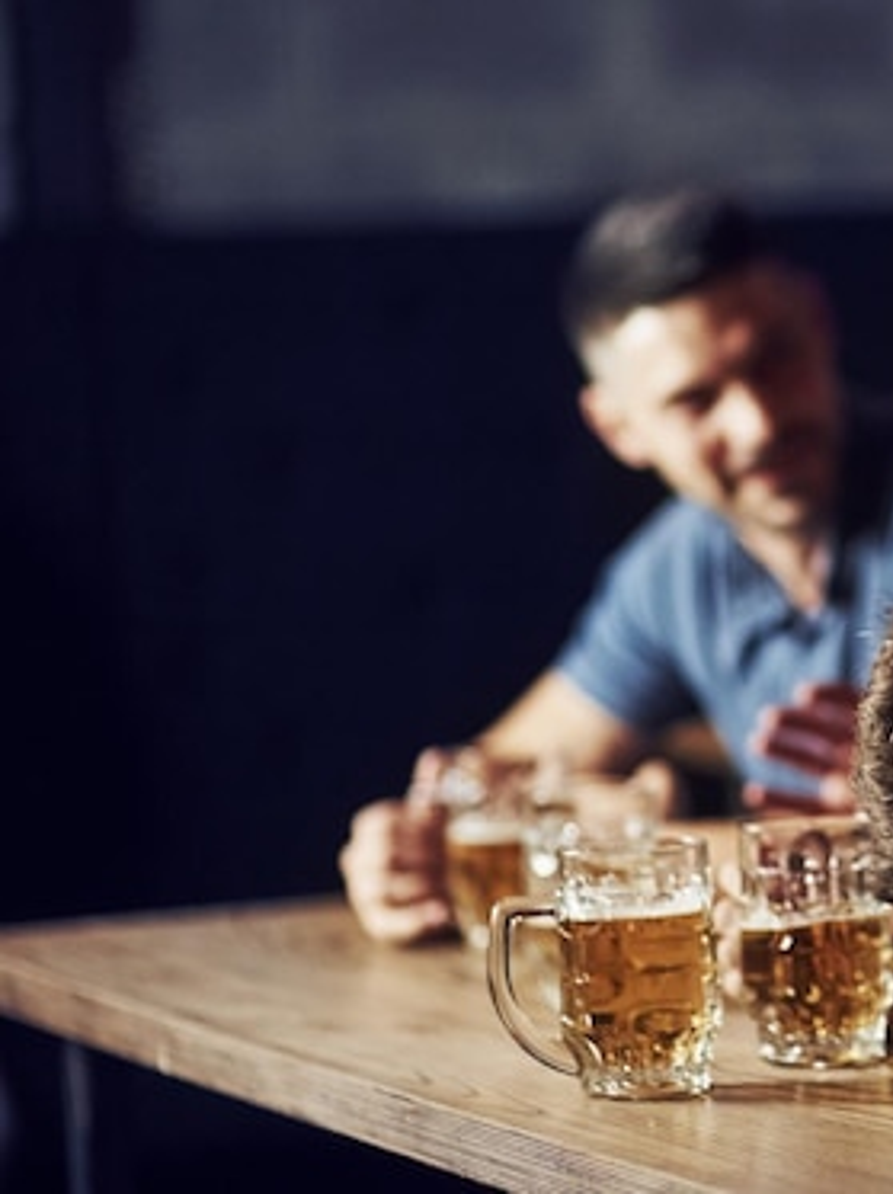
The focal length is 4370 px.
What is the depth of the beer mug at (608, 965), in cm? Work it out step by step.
Opposite edges: (606, 838), (606, 1099)
Actual size ≈ 14.1 cm
Apparent size = 1099 − 838 = 261 px
Distance = focal length × actual size / apparent size = 4370 × 14.1 / 261 = 236.1 cm
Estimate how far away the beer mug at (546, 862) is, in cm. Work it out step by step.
Opposite edges: (602, 782), (536, 1020)
Actual size ≈ 16.2 cm
Apparent size = √((602 − 536)² + (1020 − 782)²) = 247 px
Distance = focal length × actual size / apparent size = 4370 × 16.2 / 247 = 286.6 cm
